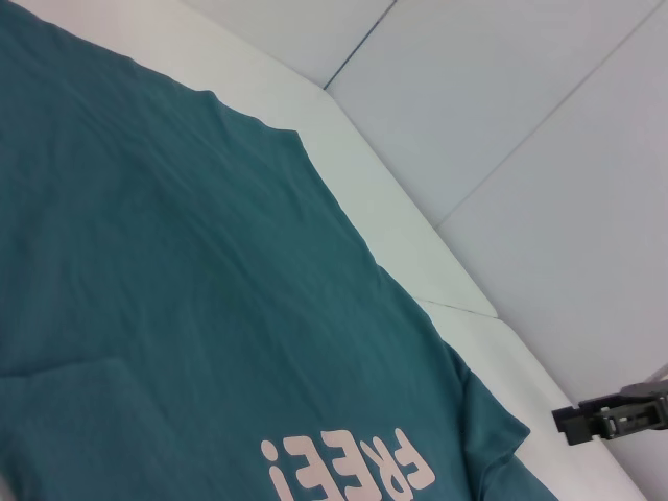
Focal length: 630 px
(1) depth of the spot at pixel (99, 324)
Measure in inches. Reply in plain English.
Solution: In this image, the depth of the spot at pixel (99, 324) is roughly 14.0 in.
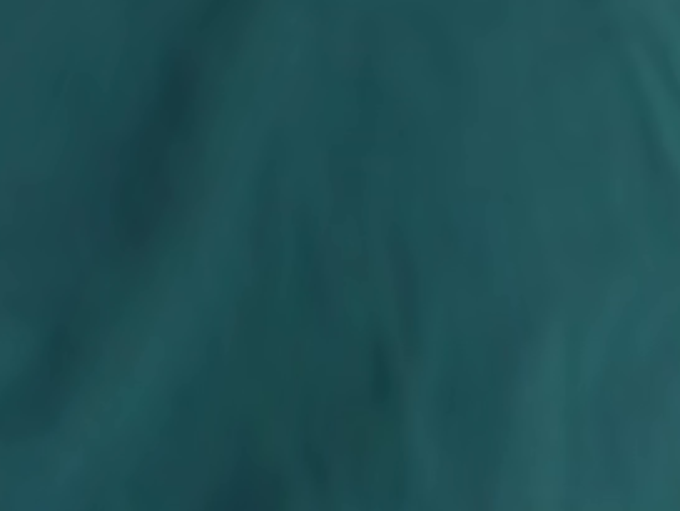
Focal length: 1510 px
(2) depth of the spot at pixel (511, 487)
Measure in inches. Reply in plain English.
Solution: In this image, the depth of the spot at pixel (511, 487) is roughly 13.0 in.
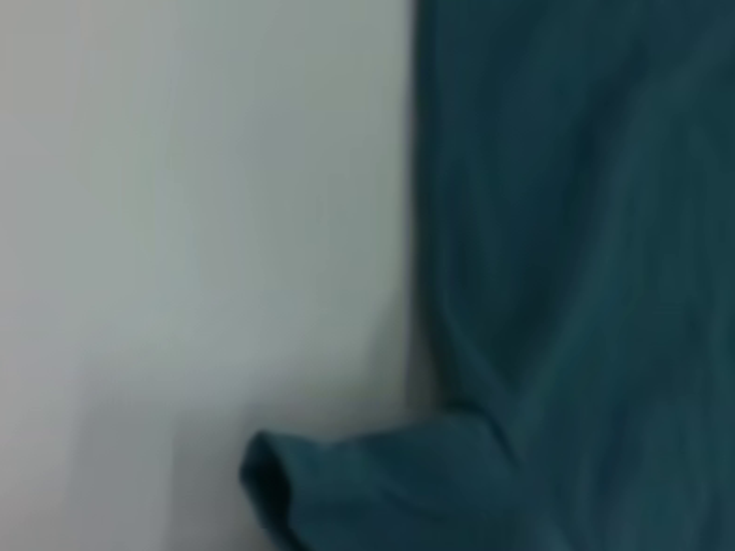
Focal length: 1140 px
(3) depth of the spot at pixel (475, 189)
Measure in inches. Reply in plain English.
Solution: In this image, the depth of the spot at pixel (475, 189) is roughly 14.2 in.
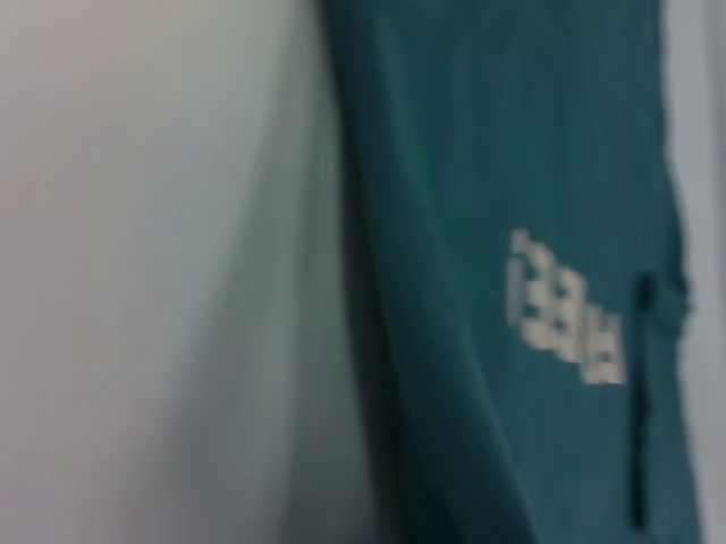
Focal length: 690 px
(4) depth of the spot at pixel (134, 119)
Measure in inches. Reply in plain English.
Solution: In this image, the depth of the spot at pixel (134, 119) is roughly 6.5 in.
